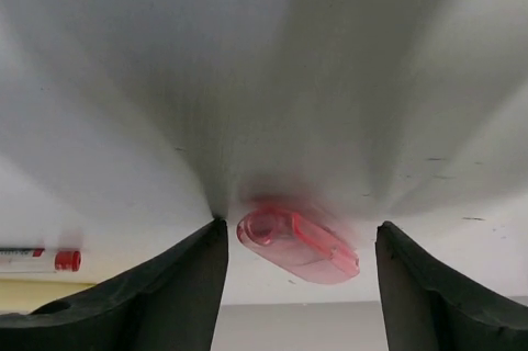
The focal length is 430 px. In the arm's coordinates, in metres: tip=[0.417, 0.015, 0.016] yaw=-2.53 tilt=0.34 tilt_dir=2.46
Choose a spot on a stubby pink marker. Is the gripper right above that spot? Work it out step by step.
Stubby pink marker: pixel (296, 242)
Spot straight below the gripper: (300, 225)
Gap right in the image ~ -0.001 m
Gap up in the image ~ 0.008 m (measured parallel to the ground, though from here the point appears below the landing spot)
Image right, in the arm's axes = (cos(yaw), sin(yaw)) = (cos(-2.53), sin(-2.53)) = (-0.819, -0.574)
Image up, in the arm's axes = (-sin(yaw), cos(yaw)) = (0.574, -0.819)
Move = gap right * image right + gap up * image up = -0.001 * (-0.819, -0.574) + 0.008 * (0.574, -0.819) = (0.005, -0.006) m
Target = tip + move = (0.417, 0.015) + (0.005, -0.006) = (0.422, 0.009) m
Distance to move = sqrt(0.005**2 + (-0.006)**2) = 0.008 m
Lined up (within 0.02 m)? 0.008 < 0.02, so yes
